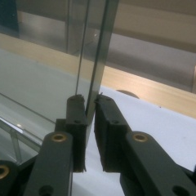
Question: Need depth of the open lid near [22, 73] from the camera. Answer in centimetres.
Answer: 10.7 centimetres.

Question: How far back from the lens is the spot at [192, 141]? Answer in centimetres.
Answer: 19.9 centimetres.

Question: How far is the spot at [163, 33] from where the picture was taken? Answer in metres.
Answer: 1.308 metres.

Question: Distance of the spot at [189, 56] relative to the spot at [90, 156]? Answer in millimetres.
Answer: 2150 millimetres.

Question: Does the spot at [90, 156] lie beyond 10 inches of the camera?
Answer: No.

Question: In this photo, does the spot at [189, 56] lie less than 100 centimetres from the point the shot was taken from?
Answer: No.

